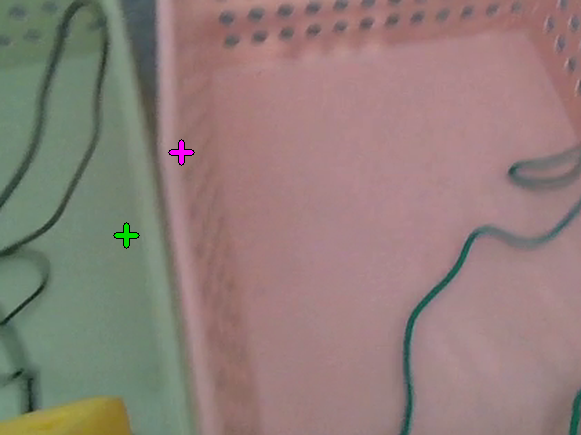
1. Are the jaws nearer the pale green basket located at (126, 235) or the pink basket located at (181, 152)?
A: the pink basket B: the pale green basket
A
